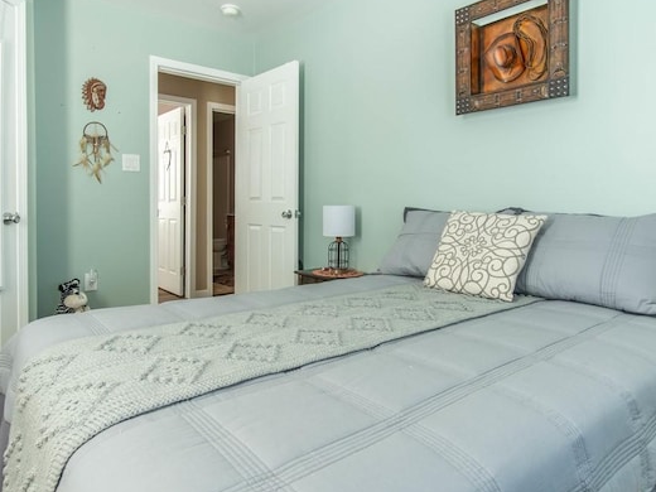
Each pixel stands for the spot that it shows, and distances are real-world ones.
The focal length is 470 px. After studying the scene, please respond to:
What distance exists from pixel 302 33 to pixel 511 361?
3.21m

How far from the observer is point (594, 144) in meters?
2.17

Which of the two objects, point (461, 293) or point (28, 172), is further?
point (28, 172)

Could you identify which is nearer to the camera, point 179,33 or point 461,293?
point 461,293

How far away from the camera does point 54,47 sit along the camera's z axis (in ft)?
10.1

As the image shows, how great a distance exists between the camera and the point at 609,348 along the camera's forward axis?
1.29 meters

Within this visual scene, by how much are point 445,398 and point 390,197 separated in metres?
2.21

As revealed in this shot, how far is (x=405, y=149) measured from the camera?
295 centimetres

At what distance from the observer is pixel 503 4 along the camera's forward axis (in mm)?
2352

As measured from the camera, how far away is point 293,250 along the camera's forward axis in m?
3.52

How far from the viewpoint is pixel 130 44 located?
3.41 metres

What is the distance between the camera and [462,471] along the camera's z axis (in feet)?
2.34

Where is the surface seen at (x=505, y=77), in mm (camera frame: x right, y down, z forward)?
(878, -837, 2392)

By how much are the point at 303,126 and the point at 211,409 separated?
3.10 m

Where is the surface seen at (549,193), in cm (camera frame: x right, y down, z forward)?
(106, -25, 232)

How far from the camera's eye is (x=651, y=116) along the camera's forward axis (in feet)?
6.58

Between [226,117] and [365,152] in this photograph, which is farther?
[226,117]

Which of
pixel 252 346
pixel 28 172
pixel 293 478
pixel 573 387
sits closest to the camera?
pixel 293 478

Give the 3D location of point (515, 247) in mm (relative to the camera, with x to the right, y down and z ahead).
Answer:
(739, 8, 1898)

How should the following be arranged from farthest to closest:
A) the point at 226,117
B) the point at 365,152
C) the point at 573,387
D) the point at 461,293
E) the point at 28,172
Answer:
1. the point at 226,117
2. the point at 365,152
3. the point at 28,172
4. the point at 461,293
5. the point at 573,387

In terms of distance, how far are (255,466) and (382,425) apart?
25 cm

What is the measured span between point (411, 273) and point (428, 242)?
0.56 feet

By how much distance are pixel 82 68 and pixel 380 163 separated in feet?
7.16
